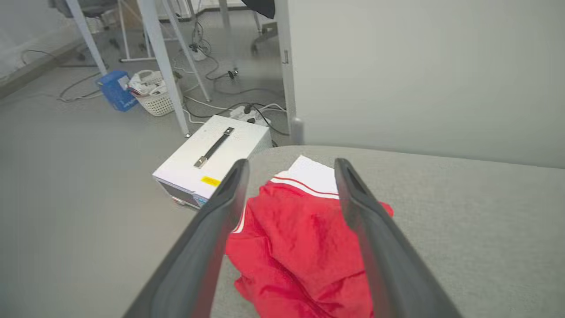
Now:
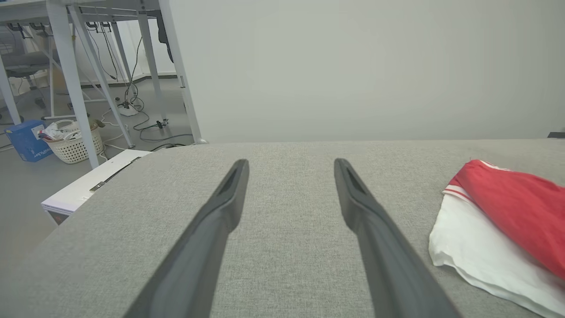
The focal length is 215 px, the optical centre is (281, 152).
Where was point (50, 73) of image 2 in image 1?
[120, 13]
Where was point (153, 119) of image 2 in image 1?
[223, 66]
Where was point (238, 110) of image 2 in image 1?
[351, 93]
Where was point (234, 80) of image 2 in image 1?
[358, 59]
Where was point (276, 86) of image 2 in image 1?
[412, 71]
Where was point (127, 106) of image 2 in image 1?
[195, 49]
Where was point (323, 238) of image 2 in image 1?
out of view
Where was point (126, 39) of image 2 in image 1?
out of view
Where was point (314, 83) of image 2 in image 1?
[470, 71]
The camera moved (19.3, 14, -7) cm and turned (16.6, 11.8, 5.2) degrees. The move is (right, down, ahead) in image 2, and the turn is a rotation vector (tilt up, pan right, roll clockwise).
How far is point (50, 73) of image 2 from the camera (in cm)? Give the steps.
Same point in image 1: (120, 13)
Lens distortion: too large to triangulate
Depth ≈ 167.7 cm
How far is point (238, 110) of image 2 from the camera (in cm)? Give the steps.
Same point in image 1: (351, 93)
Lens distortion: small
With the camera's turn undone = (351, 93) rotated by (-16.6, -11.8, -5.2) degrees = (300, 154)
Disparity in x = 300 - 238 = 62 px
Pixels from centre = 300 - 281 = 19 px
Depth = (focal length × move right - pixels from centre × move ahead) / disparity = (215 × 19.3 - 19 × (-7)) / 62 = (4149.5 - (-133)) / 62 = 4282.5 / 62 = 69.1 cm
